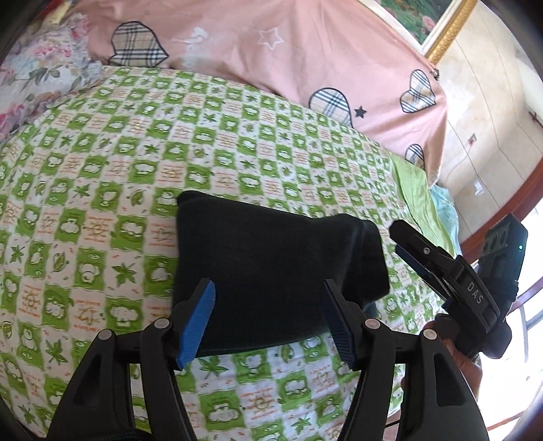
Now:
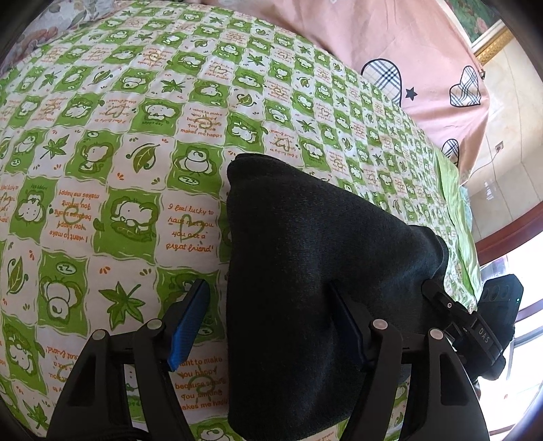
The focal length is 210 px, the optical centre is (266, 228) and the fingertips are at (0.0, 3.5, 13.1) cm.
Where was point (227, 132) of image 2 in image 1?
[186, 178]
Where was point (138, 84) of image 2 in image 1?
[129, 149]
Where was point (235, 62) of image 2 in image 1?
[193, 123]
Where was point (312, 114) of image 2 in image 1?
[254, 153]
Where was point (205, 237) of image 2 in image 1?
[171, 239]
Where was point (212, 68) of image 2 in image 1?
[177, 131]
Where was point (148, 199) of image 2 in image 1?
[140, 220]
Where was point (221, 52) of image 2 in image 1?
[183, 116]
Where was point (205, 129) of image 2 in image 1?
[172, 177]
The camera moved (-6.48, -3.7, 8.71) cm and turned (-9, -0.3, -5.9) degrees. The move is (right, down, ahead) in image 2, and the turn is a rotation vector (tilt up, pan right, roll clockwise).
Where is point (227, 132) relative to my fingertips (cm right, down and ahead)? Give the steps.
In image 1: (186, 178)
Lens distortion: too large to triangulate
Depth by eye ≈ 16.4 cm
Right of the camera ≈ -3.3 cm
Down from the camera ≈ -8.2 cm
Offset = (right, down, depth) - fingertips = (-3.3, -8.2, 16.4) - (0.0, 3.5, 13.1) = (-3.3, -11.7, 3.3) cm
Would closing now pinch that exact spot? no
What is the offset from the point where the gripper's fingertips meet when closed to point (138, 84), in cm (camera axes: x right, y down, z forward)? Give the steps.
In image 1: (129, 149)
Lens distortion: too large to triangulate
Depth by eye ≈ 13.4 cm
Right of the camera ≈ -12.1 cm
Down from the camera ≈ -13.6 cm
Offset = (right, down, depth) - fingertips = (-12.1, -13.6, 13.4) - (0.0, 3.5, 13.1) = (-12.1, -17.1, 0.3) cm
Would closing now pinch that exact spot? no
